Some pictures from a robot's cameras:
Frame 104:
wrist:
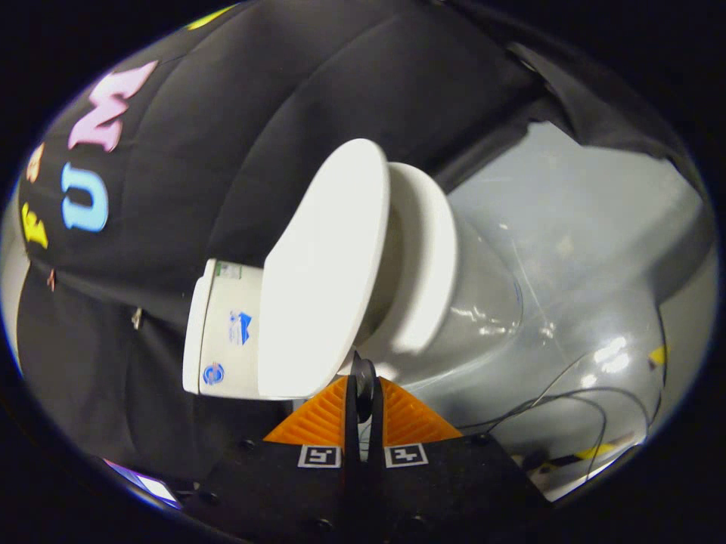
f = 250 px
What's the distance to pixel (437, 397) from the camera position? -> 0.416 metres
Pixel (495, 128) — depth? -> 0.495 metres
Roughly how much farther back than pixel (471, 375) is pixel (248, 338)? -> 0.095 metres
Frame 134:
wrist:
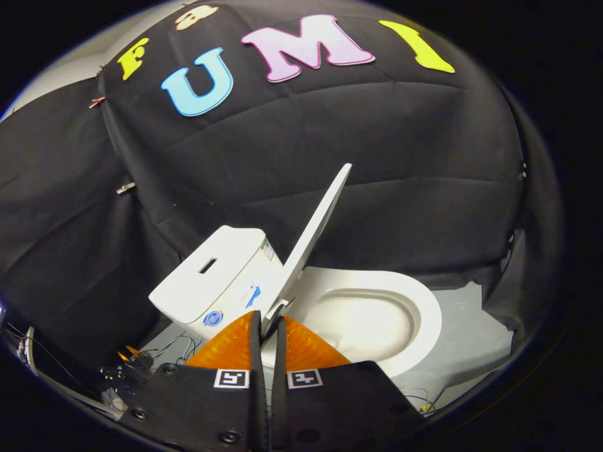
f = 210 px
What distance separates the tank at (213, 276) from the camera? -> 0.442 metres
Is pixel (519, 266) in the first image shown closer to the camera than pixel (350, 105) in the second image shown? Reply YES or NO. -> YES
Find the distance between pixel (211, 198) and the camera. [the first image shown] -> 0.606 metres
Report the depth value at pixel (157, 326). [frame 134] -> 0.951 metres
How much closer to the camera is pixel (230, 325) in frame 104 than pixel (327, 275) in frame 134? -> 0.097 metres
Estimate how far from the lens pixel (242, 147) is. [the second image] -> 0.691 metres
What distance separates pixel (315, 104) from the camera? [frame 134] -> 0.536 metres
